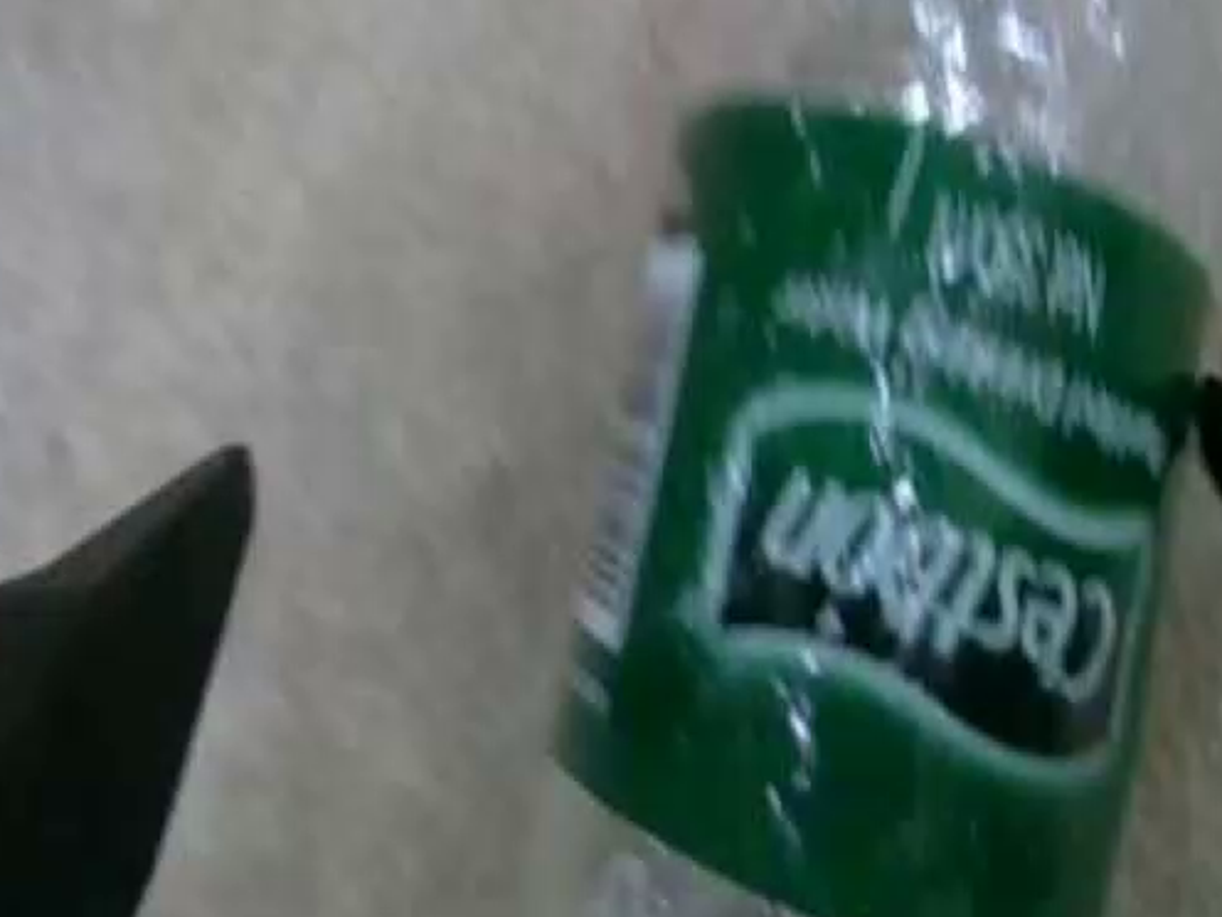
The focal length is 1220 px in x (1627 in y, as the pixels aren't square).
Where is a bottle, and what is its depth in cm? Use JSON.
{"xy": [858, 676], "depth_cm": 10.8}
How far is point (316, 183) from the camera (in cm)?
19.0
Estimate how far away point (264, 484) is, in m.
0.18
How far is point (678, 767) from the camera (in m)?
0.11
